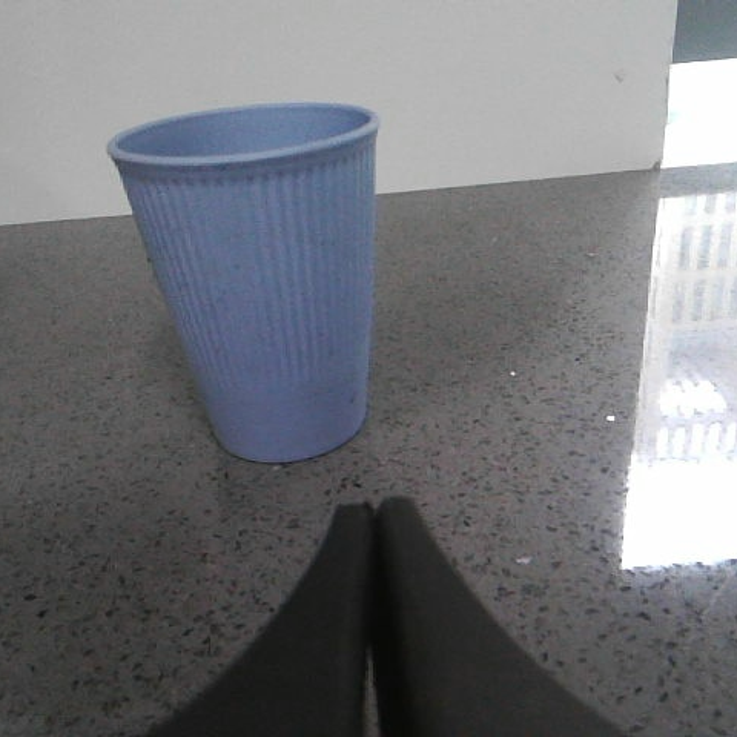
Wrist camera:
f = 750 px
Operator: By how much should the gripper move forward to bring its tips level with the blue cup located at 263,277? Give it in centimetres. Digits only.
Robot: 11.4
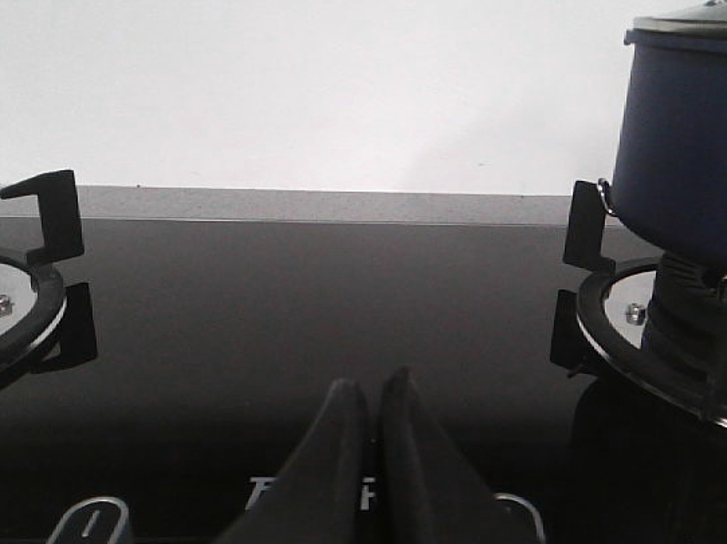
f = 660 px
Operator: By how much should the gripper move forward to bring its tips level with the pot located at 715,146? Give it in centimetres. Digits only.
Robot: 14.9
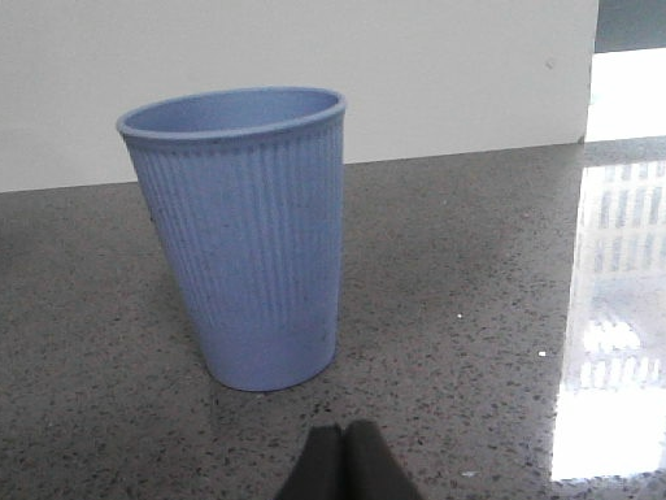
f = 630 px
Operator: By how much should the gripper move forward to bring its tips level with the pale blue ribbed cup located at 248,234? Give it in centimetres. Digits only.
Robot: 11.4
